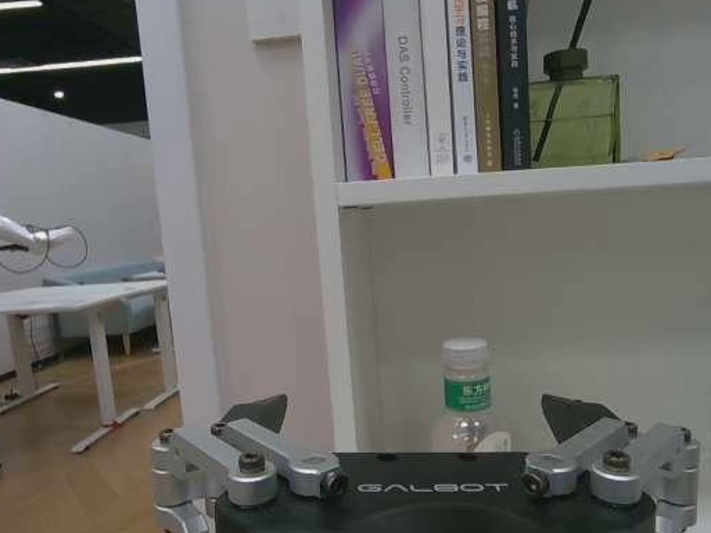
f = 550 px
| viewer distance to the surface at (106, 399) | 2.962 meters |
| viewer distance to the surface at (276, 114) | 0.677 meters |
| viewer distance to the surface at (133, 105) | 6.458 meters |
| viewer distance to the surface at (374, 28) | 0.469 meters |
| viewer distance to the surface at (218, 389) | 0.713 meters |
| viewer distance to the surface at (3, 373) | 4.029 meters |
